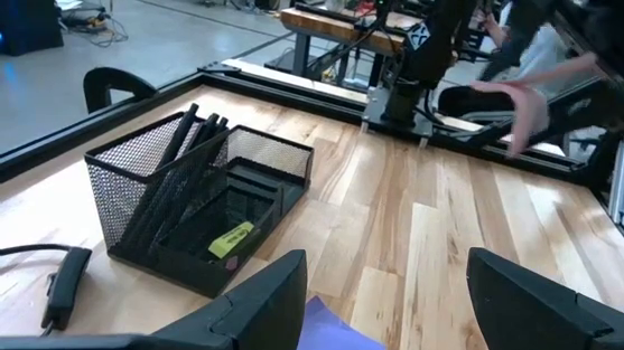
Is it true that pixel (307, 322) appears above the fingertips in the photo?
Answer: No
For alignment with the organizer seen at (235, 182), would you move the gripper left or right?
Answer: left
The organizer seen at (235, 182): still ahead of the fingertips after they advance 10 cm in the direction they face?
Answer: Yes
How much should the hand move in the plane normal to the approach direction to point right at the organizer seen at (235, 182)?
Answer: 13.7 cm to the left, then 4.9 cm down
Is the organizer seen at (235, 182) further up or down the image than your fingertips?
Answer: Up
